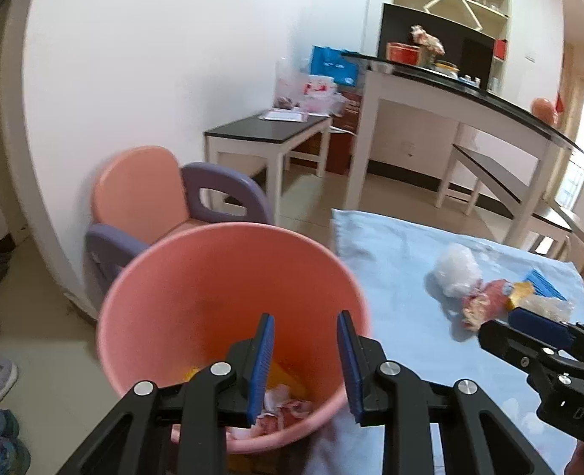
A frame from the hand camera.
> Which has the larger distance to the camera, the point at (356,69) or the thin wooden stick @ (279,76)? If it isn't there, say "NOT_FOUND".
NOT_FOUND
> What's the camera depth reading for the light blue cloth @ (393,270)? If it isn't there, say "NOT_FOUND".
28.4 cm.
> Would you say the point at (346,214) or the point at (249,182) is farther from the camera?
The point at (249,182).
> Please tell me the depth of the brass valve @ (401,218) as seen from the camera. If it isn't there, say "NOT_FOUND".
NOT_FOUND
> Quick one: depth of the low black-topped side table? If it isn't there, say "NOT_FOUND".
96.0 cm.
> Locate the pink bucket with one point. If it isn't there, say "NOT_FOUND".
(185,287)
